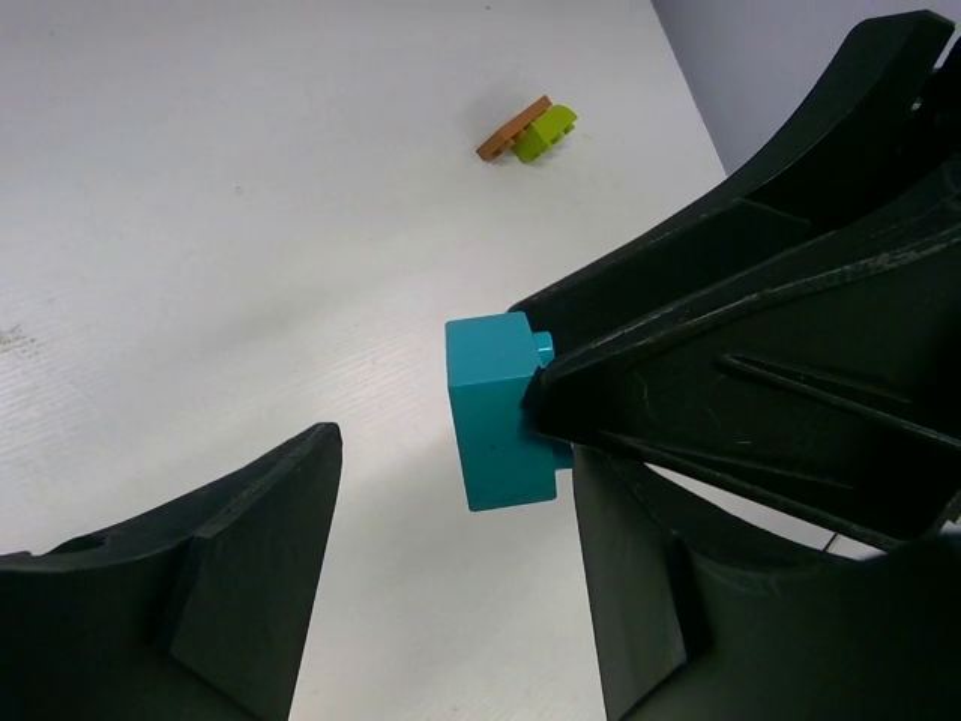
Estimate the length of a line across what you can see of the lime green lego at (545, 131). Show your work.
Real span ≈ 5.3 cm
Edges: (518, 155), (570, 110)
Span in pixels = √((570 - 518)² + (155 - 110)²) = 69 px
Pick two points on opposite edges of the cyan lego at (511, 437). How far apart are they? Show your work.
Real span ≈ 4.1 cm
Edges: (491, 316), (523, 504)
Span in pixels = √((523 - 491)² + (504 - 316)²) = 191 px
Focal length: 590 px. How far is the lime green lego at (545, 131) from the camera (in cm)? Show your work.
Distance from the camera = focal length × real span / span in pixels = 590 × 5.3 / 69 = 45.3 cm
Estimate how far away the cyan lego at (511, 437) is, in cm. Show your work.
Distance from the camera = focal length × real span / span in pixels = 590 × 4.1 / 191 = 12.7 cm
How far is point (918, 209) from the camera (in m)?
0.099
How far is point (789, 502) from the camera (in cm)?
11.1
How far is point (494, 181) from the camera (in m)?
0.442
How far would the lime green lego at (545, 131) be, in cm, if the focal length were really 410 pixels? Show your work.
Distance from the camera = focal length × real span / span in pixels = 410 × 5.3 / 69 = 31.5 cm
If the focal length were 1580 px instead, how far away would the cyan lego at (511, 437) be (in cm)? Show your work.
Distance from the camera = focal length × real span / span in pixels = 1580 × 4.1 / 191 = 33.9 cm
